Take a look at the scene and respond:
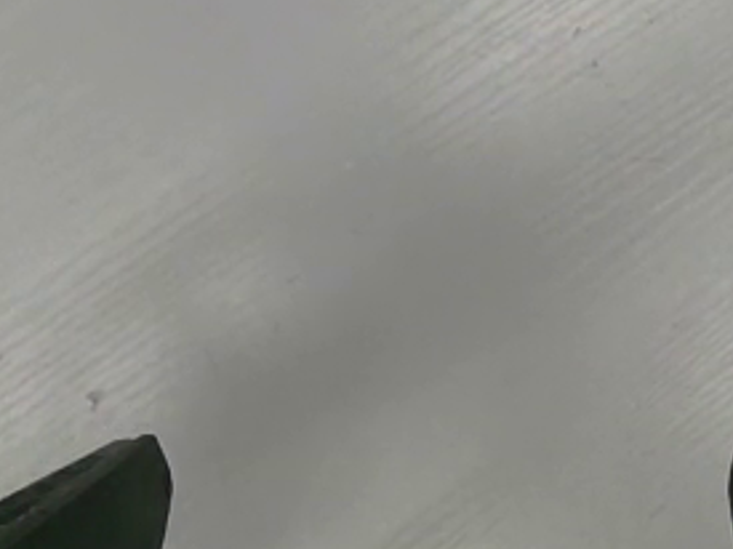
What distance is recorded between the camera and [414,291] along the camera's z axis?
0.246 metres

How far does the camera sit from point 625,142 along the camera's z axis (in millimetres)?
247

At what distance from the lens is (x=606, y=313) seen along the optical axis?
0.248m

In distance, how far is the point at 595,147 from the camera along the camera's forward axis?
0.247m

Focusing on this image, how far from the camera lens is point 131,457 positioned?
5.58 inches

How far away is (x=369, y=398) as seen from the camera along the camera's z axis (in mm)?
246

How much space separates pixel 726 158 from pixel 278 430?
126mm

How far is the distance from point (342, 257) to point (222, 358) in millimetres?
36

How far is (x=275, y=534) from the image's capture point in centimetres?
24.6

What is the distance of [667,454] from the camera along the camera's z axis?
9.81 inches

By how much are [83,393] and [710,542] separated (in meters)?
0.155

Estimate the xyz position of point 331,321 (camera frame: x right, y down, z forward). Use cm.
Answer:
(-0.8, 1.1, 24.5)

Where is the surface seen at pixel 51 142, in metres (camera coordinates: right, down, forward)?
(-0.069, -0.029, 0.242)

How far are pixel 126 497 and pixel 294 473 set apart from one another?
11.0cm

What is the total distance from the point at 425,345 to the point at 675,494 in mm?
73

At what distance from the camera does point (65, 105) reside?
0.793ft

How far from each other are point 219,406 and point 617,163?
110 millimetres

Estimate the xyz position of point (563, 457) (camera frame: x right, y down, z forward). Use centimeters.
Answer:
(4.8, 4.4, 24.8)
